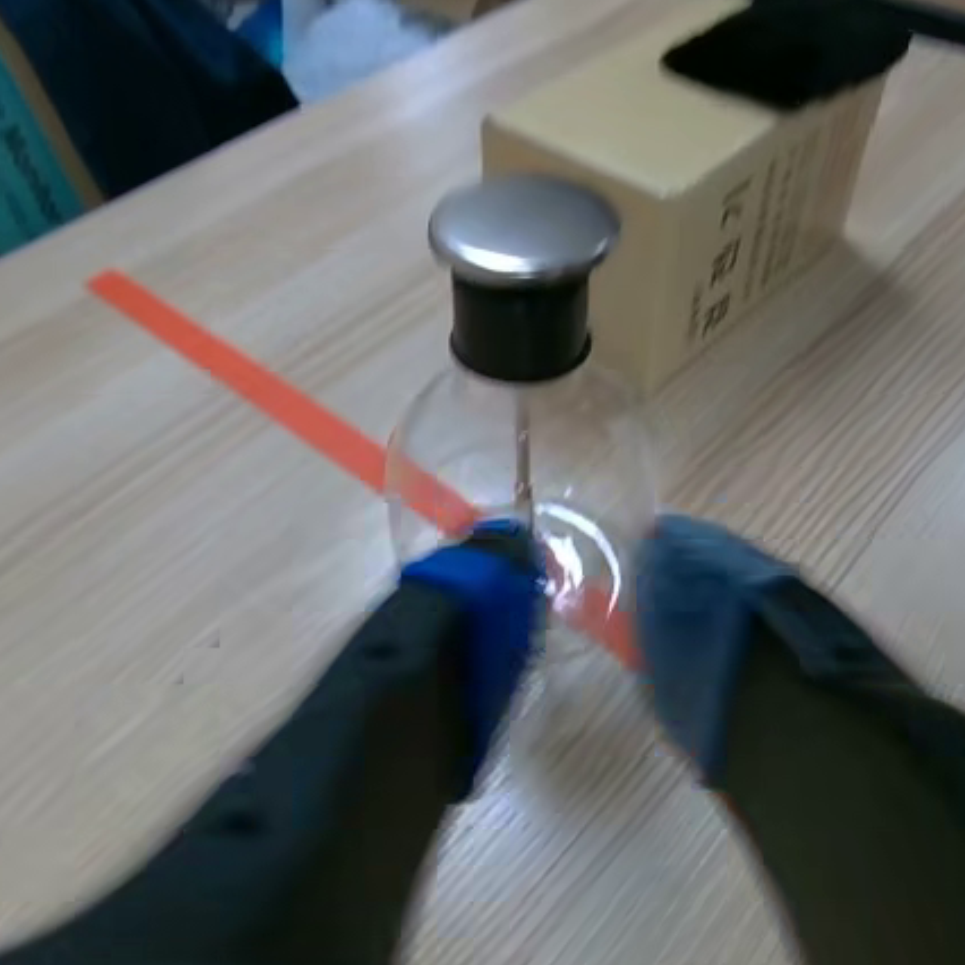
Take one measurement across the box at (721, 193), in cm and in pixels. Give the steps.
Real size ≈ 13.4 cm
Endpoints: (632, 41), (778, 289)
Size in the image = √((778 − 632)² + (289 − 41)²) = 288 px
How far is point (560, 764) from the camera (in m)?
0.296
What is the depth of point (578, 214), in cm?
22.7
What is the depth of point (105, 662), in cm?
32.7
